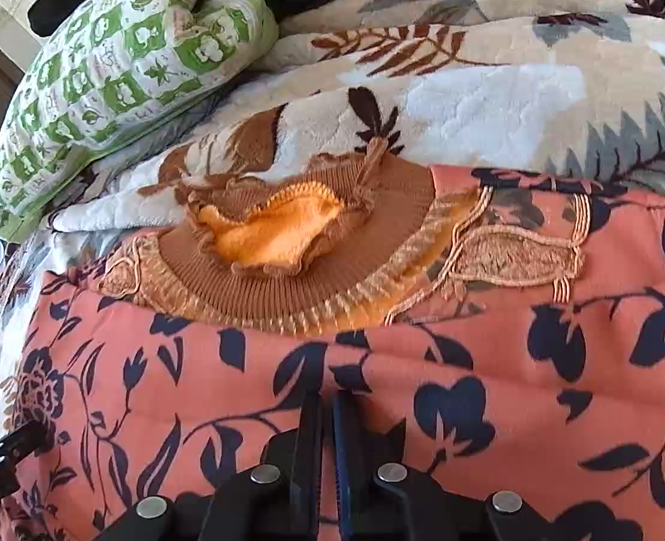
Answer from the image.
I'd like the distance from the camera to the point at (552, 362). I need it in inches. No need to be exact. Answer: approximately 4 inches
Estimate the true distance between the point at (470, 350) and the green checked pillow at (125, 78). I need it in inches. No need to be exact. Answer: approximately 13 inches
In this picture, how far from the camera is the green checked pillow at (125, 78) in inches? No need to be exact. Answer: approximately 10 inches
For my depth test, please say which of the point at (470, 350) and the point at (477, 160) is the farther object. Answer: the point at (477, 160)
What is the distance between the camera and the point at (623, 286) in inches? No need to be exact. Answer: approximately 4 inches
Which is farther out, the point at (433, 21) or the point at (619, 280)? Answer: the point at (433, 21)
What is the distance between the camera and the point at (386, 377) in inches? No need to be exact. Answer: approximately 4 inches
